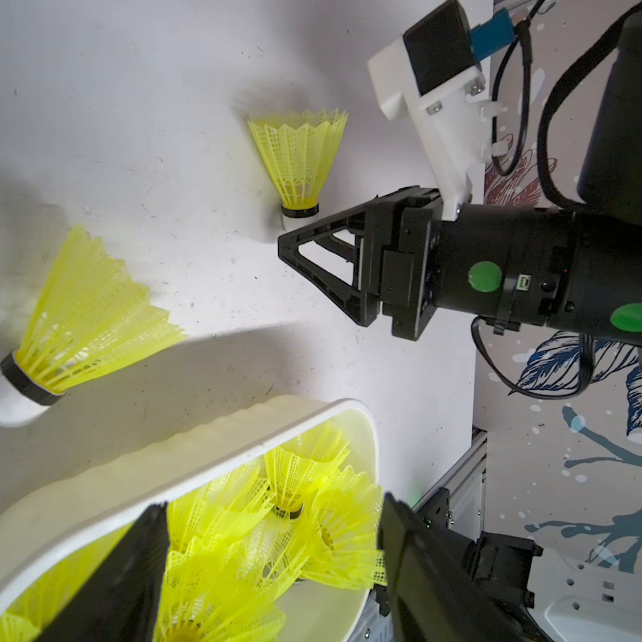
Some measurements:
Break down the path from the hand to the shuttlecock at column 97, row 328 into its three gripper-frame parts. Left by 7.3 cm, up by 1.8 cm, forward by 6.4 cm
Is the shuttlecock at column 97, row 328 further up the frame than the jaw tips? Yes
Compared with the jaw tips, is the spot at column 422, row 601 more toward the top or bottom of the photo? Bottom
